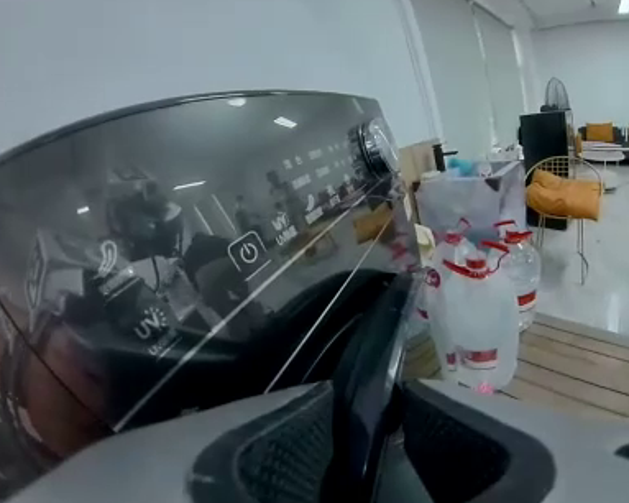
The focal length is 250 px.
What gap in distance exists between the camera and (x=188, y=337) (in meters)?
0.097

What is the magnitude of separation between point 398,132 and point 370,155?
1.346 meters

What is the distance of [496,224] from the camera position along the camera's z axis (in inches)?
36.75

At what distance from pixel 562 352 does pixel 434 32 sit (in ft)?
8.643

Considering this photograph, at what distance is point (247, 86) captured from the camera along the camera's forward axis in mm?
884

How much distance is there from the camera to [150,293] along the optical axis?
8.7cm

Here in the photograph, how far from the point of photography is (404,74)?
1.285 m

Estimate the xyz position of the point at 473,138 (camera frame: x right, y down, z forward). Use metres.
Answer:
(1.646, -1.247, 2.176)

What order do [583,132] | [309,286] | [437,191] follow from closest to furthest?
[309,286] → [437,191] → [583,132]

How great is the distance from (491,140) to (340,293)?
347.5cm

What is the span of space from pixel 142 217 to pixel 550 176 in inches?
80.24

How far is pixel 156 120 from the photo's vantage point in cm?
10.1

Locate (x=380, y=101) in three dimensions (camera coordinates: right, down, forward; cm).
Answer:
(32.7, -83.0, 121.3)

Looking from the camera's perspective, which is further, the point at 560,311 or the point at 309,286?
the point at 560,311

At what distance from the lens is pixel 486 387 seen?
0.648m

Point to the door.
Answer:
(371,304)

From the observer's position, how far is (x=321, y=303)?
14.0 cm

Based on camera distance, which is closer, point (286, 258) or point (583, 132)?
point (286, 258)
